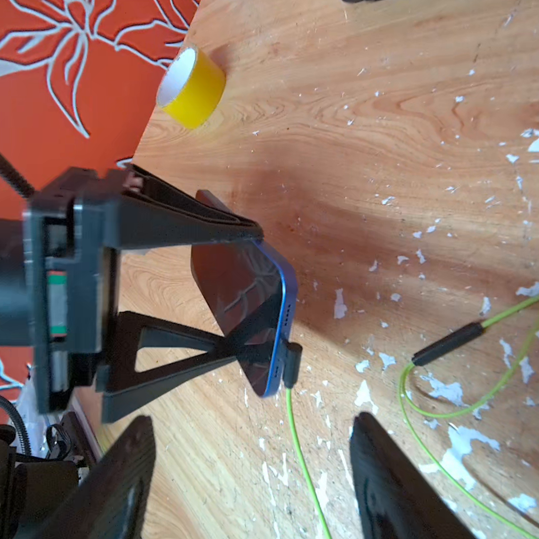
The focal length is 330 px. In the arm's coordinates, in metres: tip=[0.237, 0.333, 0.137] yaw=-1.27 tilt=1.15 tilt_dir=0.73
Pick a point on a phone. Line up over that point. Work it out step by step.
Phone: pixel (241, 302)
Spot straight below the gripper: (414, 439)
Gap right in the image: about -0.058 m
Gap up in the image: about 0.065 m
Image right, in the arm's axes = (cos(yaw), sin(yaw)) = (cos(-1.27), sin(-1.27)) = (0.296, -0.955)
Image up, in the arm's axes = (-sin(yaw), cos(yaw)) = (0.955, 0.296)
Move = gap right * image right + gap up * image up = -0.058 * (0.296, -0.955) + 0.065 * (0.955, 0.296) = (0.045, 0.075) m
New position = tip + move = (0.237, 0.333) + (0.045, 0.075) = (0.282, 0.408) m
Distance to move = sqrt(0.045^2 + 0.075^2) = 0.087 m
Lined up already (within 0.02 m)? 0.087 >= 0.02, so no
